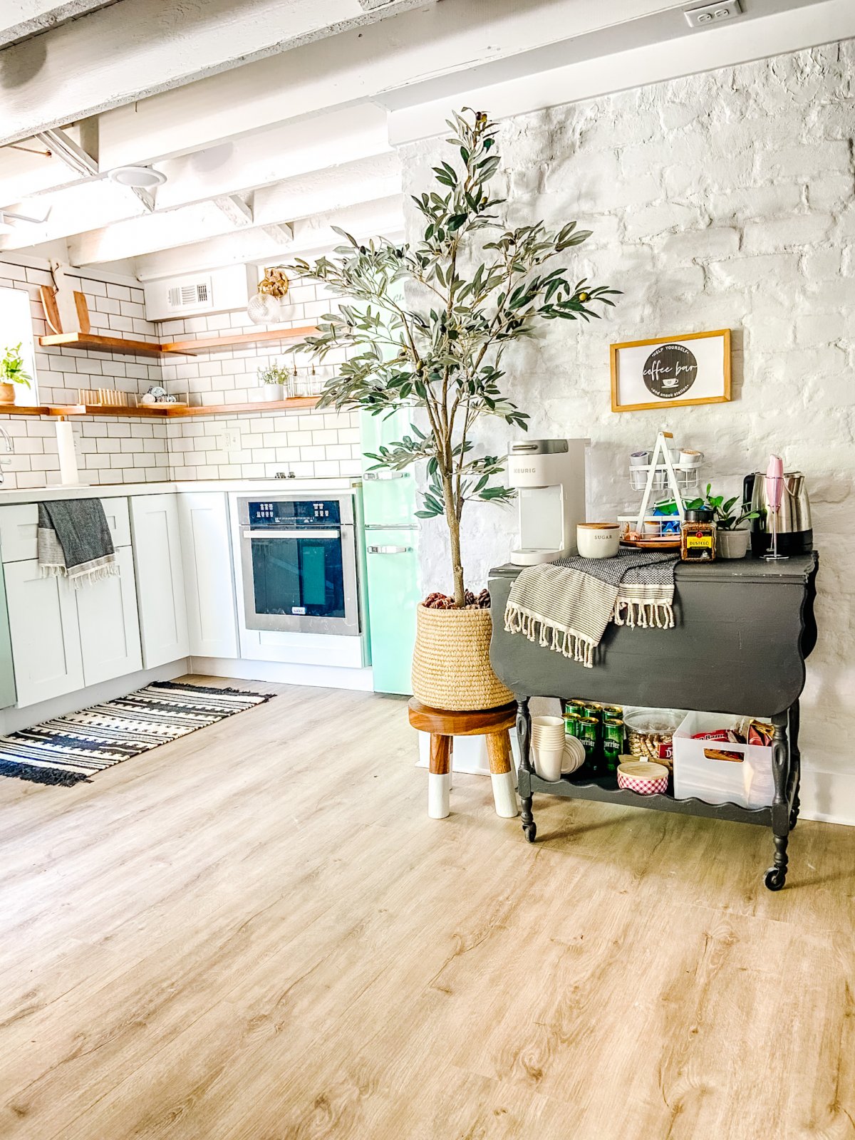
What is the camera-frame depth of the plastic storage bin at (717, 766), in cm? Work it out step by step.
Opposite edges: (673, 762), (772, 762)
Actual size across the line of sight: about 26.7 cm
Size in pixels = 772 - 673 = 99 px
Focal length: about 870 px
Depth = focal length * actual size / size in pixels = 870 * 26.7 / 99 = 234.6 cm
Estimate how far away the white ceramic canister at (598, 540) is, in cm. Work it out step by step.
Opposite edges: (576, 540), (620, 540)
Actual size across the line of sight: about 12.3 cm
Size in pixels = 620 - 576 = 44 px
Depth = focal length * actual size / size in pixels = 870 * 12.3 / 44 = 243.2 cm
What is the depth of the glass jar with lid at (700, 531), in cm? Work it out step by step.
Opposite edges: (699, 507), (698, 562)
Actual size across the line of sight: about 14.4 cm
Size in pixels = sqrt((699 - 698)^2 + (562 - 507)^2) = 55 px
Depth = focal length * actual size / size in pixels = 870 * 14.4 / 55 = 227.8 cm
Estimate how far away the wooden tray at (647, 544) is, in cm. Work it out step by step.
Opposite edges: (621, 544), (681, 542)
Actual size across the line of sight: about 16.9 cm
Size in pixels = sqrt((681 - 621)^2 + (544 - 542)^2) = 60 px
Depth = focal length * actual size / size in pixels = 870 * 16.9 / 60 = 245.0 cm
